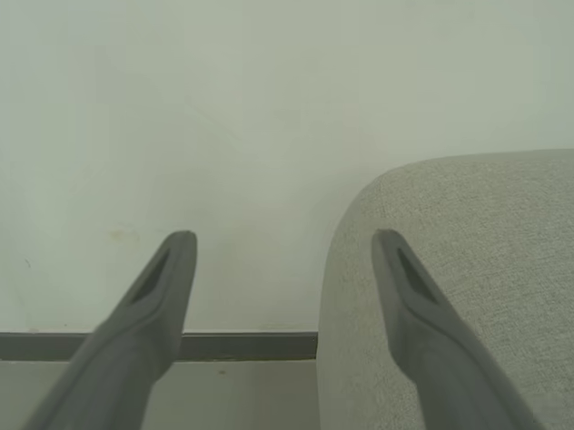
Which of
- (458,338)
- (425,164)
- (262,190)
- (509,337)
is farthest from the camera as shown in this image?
(262,190)

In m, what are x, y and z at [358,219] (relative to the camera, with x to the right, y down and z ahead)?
(0.059, 0.004, 0.361)

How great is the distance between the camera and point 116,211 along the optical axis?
506 mm

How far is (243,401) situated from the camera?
0.561 metres

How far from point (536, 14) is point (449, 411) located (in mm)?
424

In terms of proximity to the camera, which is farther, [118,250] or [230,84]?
[118,250]

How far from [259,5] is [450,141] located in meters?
0.223

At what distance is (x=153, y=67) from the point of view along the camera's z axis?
42.7 centimetres

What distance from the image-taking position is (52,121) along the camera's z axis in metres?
0.458

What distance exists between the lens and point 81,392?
2.68 inches

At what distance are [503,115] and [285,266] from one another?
284 mm

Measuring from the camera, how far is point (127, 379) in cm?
7.4

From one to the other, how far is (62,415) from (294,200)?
1.410 feet

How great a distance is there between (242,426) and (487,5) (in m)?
0.515

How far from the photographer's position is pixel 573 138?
1.433ft

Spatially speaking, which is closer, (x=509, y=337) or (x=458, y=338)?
(x=458, y=338)

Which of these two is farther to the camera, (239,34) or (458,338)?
(239,34)

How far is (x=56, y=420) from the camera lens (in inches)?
2.47

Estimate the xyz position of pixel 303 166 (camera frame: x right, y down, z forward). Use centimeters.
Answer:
(1.8, -5.1, 46.9)

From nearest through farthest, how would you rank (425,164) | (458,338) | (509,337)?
(458,338) < (509,337) < (425,164)

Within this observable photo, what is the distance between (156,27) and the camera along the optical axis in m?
0.410

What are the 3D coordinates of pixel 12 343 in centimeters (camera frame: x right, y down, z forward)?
(-37.5, 17.6, 60.9)

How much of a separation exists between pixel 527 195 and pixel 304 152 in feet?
0.746
